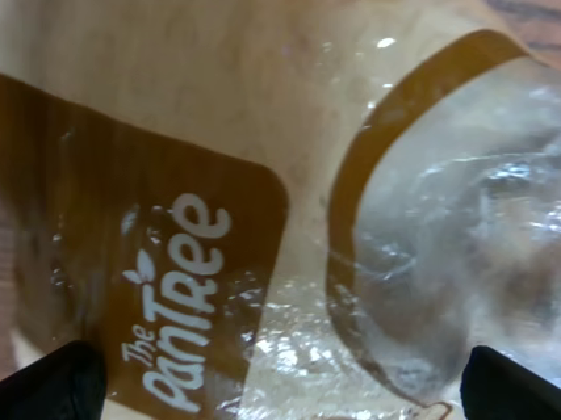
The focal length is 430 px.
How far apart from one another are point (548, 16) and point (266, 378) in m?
0.093

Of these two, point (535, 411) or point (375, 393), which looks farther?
point (375, 393)

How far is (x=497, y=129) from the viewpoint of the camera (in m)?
0.086

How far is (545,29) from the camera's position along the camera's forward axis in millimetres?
85

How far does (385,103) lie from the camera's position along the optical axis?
0.080m

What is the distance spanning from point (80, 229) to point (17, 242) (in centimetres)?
3.7

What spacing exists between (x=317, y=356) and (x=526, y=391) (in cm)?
3.9

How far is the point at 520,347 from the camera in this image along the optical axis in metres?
0.104

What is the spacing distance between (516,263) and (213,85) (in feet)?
0.257

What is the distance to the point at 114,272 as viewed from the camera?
85 mm

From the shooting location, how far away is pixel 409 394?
9.8 centimetres

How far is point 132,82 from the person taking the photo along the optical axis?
0.079 meters

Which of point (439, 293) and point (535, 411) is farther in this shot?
point (439, 293)

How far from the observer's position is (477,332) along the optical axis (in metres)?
0.102

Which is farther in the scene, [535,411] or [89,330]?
[89,330]

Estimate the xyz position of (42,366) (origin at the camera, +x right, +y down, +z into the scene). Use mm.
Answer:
(-43, 29, 77)

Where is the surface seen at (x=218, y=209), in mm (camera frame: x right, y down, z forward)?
(-12, 0, 80)

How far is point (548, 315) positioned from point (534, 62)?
5.9cm

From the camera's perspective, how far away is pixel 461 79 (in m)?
0.081

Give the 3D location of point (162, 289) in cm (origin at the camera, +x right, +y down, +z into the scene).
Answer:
(-2.3, 1.6, 8.4)

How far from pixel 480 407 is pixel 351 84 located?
0.071 m
